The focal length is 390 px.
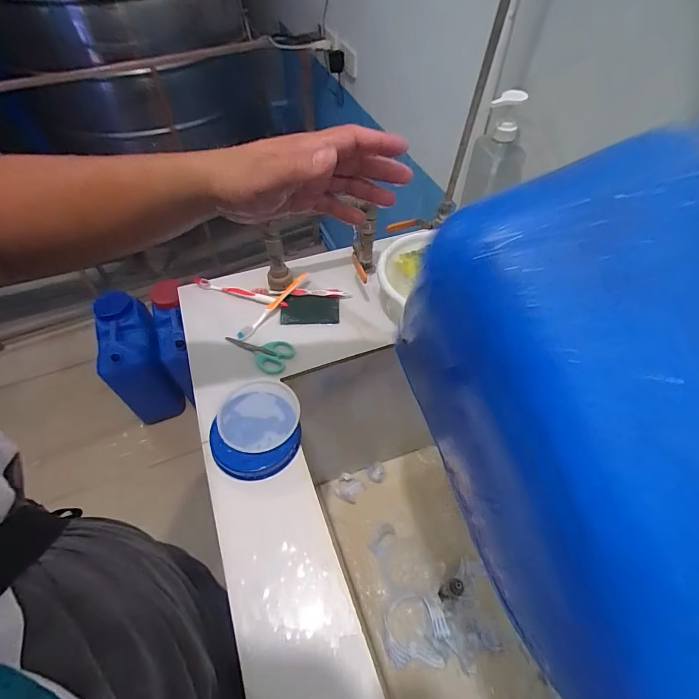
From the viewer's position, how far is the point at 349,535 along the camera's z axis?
850mm

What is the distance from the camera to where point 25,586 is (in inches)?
10.12

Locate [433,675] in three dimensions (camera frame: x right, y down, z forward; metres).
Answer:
(0.159, 0.620, 0.744)

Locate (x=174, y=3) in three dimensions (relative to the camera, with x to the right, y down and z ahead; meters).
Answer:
(-0.621, -1.230, 1.391)

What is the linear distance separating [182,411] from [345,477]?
87.9 cm

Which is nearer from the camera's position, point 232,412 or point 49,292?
point 232,412

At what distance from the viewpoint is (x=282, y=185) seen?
0.283 m

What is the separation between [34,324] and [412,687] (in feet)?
6.618

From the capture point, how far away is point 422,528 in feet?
2.811

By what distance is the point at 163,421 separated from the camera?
5.020 feet

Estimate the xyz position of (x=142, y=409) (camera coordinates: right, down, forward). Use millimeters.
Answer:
(-806, 232, 1521)

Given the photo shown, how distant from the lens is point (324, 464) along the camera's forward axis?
901 mm

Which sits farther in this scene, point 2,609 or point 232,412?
point 232,412

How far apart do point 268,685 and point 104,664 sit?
19.3 centimetres

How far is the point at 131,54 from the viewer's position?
52.82 inches

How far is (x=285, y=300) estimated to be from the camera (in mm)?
703

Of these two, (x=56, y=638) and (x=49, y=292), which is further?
(x=49, y=292)

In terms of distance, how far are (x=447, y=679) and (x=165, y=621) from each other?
647 millimetres

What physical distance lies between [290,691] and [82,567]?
0.238 meters

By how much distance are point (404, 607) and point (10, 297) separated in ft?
6.883

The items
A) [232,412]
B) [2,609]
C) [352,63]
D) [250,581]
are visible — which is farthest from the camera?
[352,63]

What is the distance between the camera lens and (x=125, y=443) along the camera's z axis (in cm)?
150.0

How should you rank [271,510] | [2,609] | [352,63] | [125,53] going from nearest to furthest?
1. [2,609]
2. [271,510]
3. [352,63]
4. [125,53]
